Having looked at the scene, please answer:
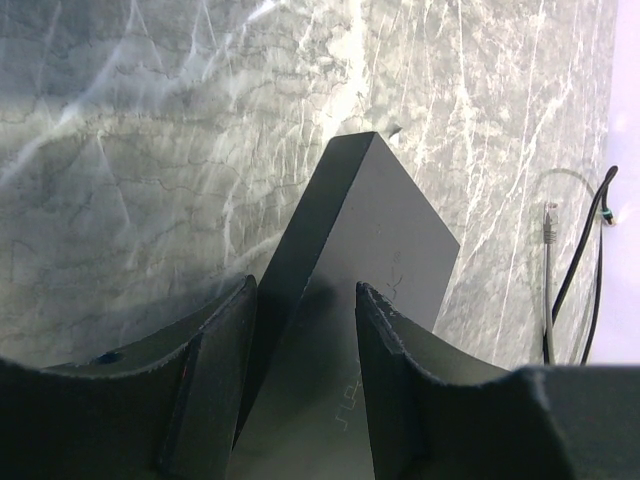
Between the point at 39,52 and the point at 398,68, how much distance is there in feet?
0.55

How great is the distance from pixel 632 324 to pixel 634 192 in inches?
8.69

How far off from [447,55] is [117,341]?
9.57 inches

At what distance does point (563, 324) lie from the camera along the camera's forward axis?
1.685 feet

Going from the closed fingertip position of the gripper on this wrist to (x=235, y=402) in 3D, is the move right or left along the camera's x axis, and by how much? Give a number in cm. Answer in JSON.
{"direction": "left", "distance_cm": 2.0}

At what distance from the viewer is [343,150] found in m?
0.16

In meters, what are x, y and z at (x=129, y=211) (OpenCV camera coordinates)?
(-0.058, -0.010, 0.120)

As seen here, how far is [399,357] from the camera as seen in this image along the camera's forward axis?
7.7 cm

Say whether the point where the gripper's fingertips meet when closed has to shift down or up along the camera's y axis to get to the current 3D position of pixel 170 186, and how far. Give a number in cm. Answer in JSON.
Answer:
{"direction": "up", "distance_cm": 3.6}

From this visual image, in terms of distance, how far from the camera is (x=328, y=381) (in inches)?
6.08

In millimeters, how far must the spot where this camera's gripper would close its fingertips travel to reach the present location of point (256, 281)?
20

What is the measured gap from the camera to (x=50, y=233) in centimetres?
10.6

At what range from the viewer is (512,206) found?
1.141 ft

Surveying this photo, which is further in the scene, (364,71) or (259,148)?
(364,71)

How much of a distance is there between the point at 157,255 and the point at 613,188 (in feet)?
2.51

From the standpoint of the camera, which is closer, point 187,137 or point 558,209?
point 187,137

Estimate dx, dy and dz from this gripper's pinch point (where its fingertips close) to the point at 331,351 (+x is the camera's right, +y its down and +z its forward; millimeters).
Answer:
(11, 25, 5)

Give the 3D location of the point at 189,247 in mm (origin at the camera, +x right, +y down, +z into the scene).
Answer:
(-45, 2, 135)

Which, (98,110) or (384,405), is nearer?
(384,405)

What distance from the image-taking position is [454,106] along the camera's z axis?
25.8cm

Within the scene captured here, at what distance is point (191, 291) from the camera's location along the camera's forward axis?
0.449ft

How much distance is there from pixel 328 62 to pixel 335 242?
0.276 feet

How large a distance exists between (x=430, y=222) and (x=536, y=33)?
0.28 meters

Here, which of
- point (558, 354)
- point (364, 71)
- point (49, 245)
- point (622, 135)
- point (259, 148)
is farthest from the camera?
point (622, 135)

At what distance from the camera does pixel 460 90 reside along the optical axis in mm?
263

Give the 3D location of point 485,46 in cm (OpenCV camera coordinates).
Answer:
(12.3, -14.4, 28.5)

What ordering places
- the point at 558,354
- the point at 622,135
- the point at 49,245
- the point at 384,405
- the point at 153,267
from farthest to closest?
the point at 622,135
the point at 558,354
the point at 153,267
the point at 49,245
the point at 384,405
